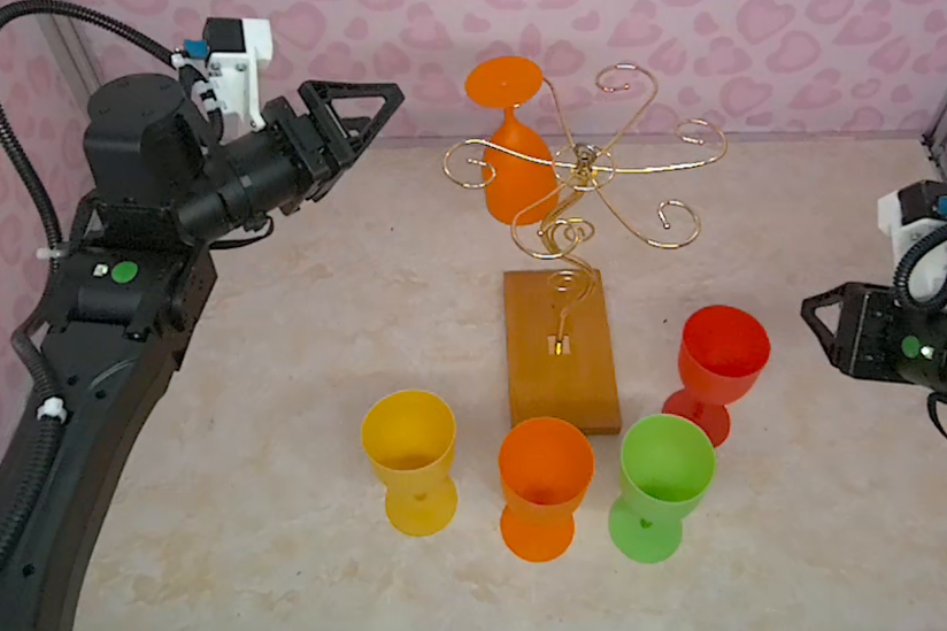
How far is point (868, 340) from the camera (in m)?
0.609
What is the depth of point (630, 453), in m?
0.767
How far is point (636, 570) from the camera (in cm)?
85.6
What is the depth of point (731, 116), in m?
1.247
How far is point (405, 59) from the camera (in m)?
1.154
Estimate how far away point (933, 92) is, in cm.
120.6
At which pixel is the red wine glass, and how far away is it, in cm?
(723, 347), 85.7 cm
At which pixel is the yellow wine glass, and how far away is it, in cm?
(410, 438), 83.6 cm
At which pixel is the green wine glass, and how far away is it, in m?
(669, 467), 0.818 m
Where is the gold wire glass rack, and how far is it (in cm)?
(556, 235), 84.2 cm
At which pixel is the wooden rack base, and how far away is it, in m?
(560, 368), 0.990 m
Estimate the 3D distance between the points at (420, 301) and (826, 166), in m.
0.604
